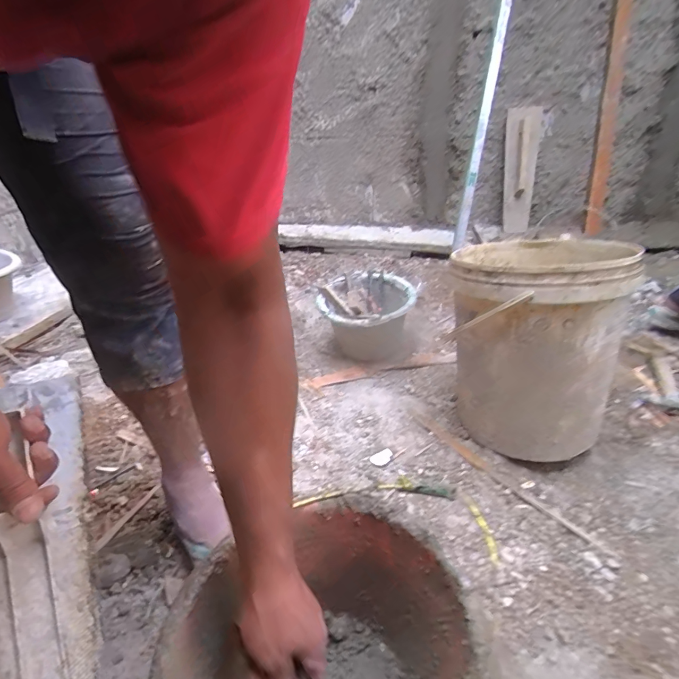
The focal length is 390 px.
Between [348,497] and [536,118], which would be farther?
[536,118]

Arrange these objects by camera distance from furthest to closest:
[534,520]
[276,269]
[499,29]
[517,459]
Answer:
[499,29] → [517,459] → [534,520] → [276,269]

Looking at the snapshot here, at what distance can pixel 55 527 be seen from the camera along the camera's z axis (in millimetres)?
364

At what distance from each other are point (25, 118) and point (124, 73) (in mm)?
252

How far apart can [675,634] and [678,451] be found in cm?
39.7

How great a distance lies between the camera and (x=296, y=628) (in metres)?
0.333

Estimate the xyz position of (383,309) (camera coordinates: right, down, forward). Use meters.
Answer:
(0.120, -0.081, 1.056)

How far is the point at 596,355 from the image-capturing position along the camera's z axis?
0.656 meters

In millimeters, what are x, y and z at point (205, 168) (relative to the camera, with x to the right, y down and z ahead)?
(-73, -93, 214)

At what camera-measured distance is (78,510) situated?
377 mm

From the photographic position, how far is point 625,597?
0.569 m

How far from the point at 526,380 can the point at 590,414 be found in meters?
0.147

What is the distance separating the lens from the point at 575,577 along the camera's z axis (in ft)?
1.932

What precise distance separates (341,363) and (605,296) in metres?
0.606

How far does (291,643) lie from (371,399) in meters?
0.609

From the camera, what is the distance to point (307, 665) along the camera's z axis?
346 mm

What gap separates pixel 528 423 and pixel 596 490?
0.583 ft

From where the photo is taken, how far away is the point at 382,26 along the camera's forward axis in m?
1.616

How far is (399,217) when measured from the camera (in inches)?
76.41

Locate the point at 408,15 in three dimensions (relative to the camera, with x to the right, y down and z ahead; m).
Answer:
(0.281, -1.313, 1.590)

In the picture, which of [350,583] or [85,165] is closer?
[85,165]

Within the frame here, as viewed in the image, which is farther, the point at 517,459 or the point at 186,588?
the point at 517,459

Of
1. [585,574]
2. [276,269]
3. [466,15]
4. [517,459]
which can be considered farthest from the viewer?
[466,15]
